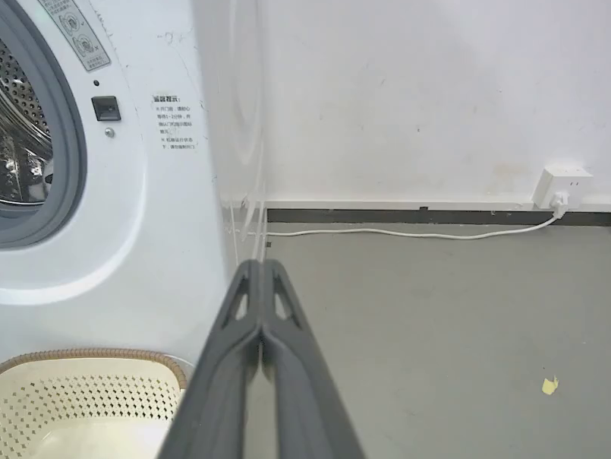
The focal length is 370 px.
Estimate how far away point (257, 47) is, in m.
0.688
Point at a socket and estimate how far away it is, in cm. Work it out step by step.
Position in the image: (565, 178)
Edges: (537, 185), (587, 188)
Size in the image = sqrt((587 - 537)^2 + (188 - 185)^2) = 50 px
True size: about 10.6 cm
Distance from the camera = focal length * true size / size in the image = 370 * 10.6 / 50 = 78.4 cm
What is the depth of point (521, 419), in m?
0.557
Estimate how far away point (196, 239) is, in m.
0.388
